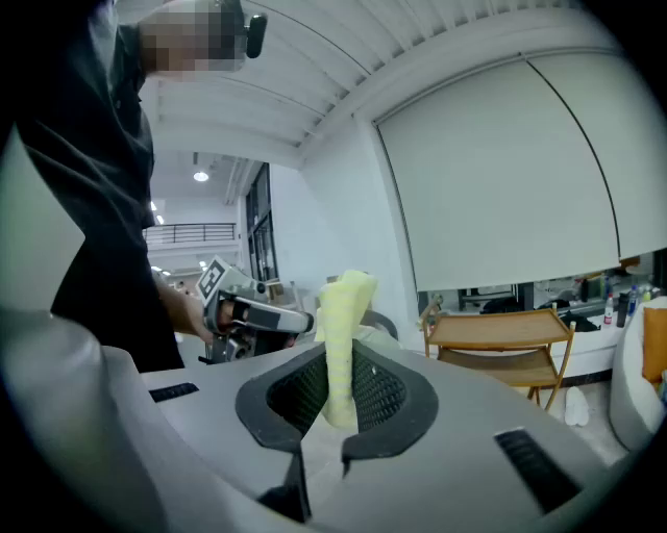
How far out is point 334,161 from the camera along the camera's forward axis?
64.47 inches

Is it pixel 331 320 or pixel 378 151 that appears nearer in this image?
pixel 331 320

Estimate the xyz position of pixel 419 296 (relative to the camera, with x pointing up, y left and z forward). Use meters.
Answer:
(-0.285, -0.744, 1.366)

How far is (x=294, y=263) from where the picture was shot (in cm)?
246.7

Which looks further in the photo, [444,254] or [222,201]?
[222,201]

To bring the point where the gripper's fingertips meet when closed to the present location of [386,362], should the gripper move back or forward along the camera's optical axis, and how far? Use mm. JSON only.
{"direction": "back", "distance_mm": 34}

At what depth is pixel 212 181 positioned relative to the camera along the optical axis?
4.556 metres

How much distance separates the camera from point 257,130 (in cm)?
154.1

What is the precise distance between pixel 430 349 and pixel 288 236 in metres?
2.454

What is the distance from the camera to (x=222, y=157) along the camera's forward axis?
3724 millimetres

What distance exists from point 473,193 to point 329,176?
4.811ft

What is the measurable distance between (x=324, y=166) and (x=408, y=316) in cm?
189.9

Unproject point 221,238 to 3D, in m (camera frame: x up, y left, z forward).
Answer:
(1.120, 4.944, 5.691)

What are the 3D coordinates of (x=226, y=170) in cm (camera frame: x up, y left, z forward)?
(332.0, 391.3, 431.1)

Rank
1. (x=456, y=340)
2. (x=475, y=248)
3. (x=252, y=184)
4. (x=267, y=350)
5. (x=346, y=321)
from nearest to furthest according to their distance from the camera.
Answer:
(x=346, y=321)
(x=267, y=350)
(x=456, y=340)
(x=475, y=248)
(x=252, y=184)

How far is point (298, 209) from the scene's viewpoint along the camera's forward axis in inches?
88.93

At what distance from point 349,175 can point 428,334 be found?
5.075 ft

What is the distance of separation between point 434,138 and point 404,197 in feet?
1.984

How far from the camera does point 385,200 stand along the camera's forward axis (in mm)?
1242

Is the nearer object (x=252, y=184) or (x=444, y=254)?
(x=444, y=254)

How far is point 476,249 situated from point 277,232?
9.755 feet

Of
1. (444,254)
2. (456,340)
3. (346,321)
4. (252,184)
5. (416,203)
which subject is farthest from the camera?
(252,184)

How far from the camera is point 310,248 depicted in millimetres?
2115

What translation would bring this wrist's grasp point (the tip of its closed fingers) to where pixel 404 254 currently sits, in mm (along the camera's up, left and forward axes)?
(146, -557, 1164)

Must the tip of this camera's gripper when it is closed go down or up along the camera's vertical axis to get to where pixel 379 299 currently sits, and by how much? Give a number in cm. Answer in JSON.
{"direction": "down", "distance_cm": 25.1}

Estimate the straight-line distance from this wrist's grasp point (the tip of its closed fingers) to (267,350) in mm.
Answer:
116

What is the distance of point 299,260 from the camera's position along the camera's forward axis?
2.342 m
